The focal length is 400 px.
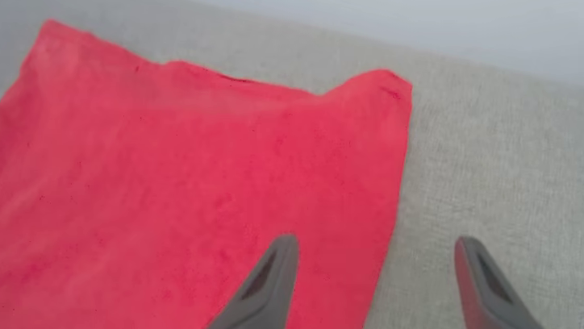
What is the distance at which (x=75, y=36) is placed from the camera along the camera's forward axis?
38.1 centimetres

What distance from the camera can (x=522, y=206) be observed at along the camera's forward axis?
24.4cm

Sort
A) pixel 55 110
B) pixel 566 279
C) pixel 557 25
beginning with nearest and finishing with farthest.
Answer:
pixel 566 279
pixel 55 110
pixel 557 25

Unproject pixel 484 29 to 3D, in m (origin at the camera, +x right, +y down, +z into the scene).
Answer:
(0.227, -0.162, 0.448)

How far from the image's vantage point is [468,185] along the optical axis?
0.844ft

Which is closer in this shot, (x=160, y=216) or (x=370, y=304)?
(x=370, y=304)

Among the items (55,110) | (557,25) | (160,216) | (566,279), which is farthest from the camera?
(557,25)

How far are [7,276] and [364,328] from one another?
0.22 metres

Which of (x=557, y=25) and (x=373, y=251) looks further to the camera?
(x=557, y=25)

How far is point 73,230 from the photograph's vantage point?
285 millimetres

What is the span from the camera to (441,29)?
1.537 feet

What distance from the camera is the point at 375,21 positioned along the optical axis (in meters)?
0.49

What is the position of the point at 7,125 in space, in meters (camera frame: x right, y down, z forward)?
(-0.208, -0.029, 0.338)

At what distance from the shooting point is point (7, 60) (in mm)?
384

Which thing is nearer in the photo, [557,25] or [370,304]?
[370,304]

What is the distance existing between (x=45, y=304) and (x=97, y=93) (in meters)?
0.16

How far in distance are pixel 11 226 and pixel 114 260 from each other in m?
0.07

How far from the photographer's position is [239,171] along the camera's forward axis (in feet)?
0.95

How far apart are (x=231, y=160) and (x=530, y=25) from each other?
0.37m

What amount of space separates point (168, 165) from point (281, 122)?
84mm

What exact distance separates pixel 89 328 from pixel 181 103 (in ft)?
0.54

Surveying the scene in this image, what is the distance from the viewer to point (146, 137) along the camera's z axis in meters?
0.32

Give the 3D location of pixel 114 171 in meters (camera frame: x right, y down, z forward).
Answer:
(-0.120, 0.005, 0.304)
